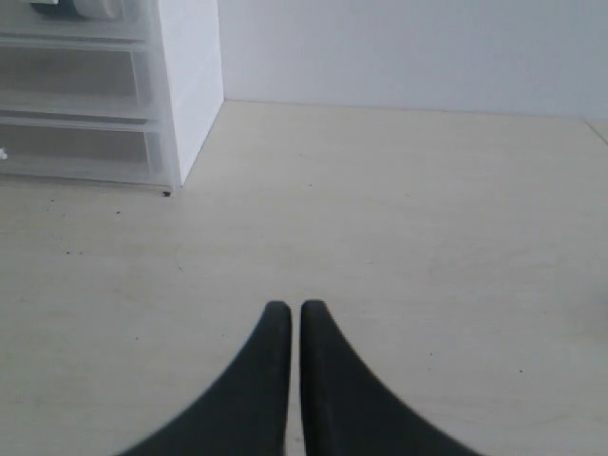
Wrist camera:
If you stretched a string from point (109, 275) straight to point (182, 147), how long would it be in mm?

159 millimetres

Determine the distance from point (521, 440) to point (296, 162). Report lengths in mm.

350 millimetres

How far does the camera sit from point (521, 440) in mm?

278 millimetres

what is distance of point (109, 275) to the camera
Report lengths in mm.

379 millimetres

